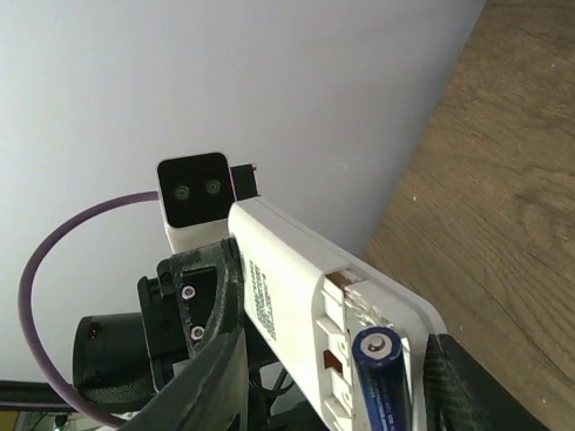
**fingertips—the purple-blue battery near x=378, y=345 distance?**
Approximately 0.8 centimetres.

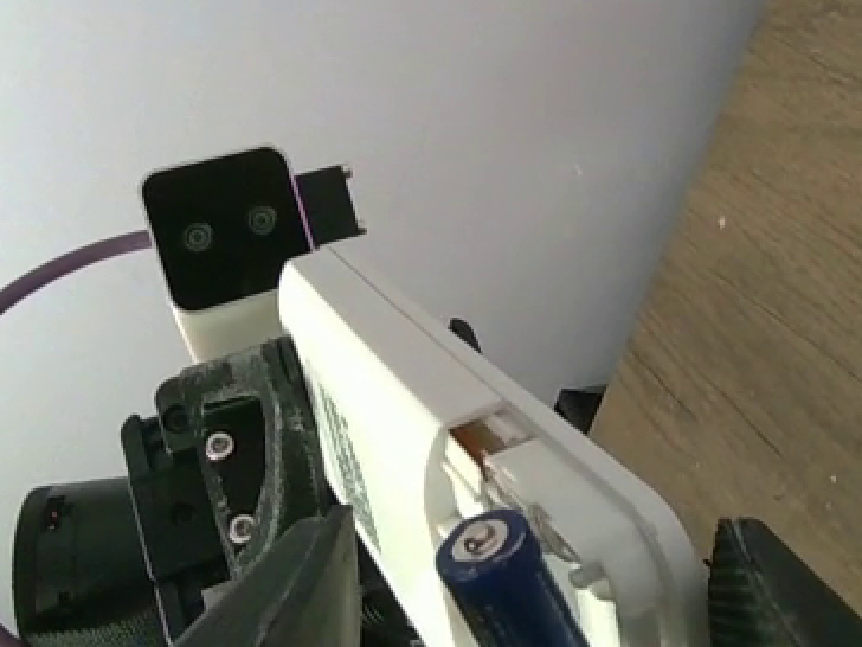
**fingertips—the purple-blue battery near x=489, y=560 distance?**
Approximately 0.9 centimetres.

